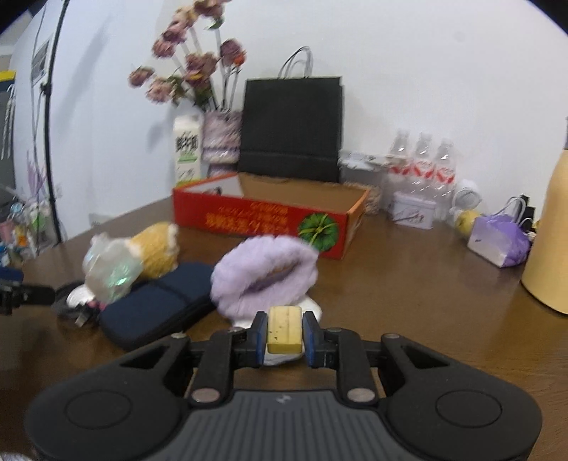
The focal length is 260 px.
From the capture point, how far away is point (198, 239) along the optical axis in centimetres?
41.7

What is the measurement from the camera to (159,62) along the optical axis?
690mm

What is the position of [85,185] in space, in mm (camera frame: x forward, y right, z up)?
(1046, -1040, 363)

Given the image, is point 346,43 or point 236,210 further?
point 346,43

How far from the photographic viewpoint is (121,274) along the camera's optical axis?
211 millimetres

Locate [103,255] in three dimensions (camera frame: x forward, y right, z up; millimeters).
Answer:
(201, -166, 0)

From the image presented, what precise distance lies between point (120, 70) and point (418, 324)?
129.1 centimetres

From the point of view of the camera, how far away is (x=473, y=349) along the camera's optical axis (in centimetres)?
20.2

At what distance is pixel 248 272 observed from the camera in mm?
202

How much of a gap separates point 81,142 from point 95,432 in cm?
148.2

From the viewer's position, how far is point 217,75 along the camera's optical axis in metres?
0.64

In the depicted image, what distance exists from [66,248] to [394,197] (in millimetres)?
689

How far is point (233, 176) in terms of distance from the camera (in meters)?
0.62

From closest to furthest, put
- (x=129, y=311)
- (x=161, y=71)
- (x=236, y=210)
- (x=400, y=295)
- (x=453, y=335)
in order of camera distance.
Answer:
(x=129, y=311) → (x=453, y=335) → (x=400, y=295) → (x=236, y=210) → (x=161, y=71)

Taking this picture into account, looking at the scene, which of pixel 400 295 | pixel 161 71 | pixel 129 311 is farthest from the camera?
pixel 161 71

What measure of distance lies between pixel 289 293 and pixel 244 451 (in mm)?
190

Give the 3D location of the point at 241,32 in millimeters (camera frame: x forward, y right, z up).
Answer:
(586, -134, 687)

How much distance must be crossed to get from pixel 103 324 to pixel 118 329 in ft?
0.07

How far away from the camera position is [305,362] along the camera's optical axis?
199 millimetres

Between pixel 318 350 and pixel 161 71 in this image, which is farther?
pixel 161 71

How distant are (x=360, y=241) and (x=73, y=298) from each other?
0.43m

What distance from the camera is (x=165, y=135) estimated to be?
0.81 m

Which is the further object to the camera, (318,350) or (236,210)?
(236,210)
